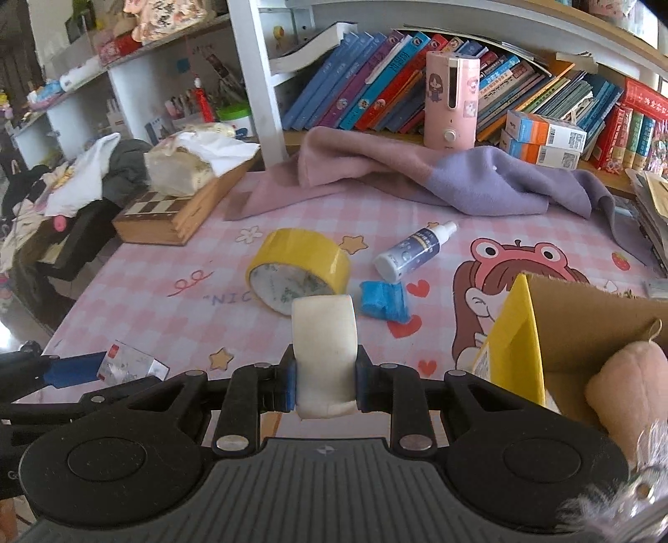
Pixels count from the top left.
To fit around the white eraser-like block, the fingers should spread 24 millimeters.
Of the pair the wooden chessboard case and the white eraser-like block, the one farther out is the wooden chessboard case.
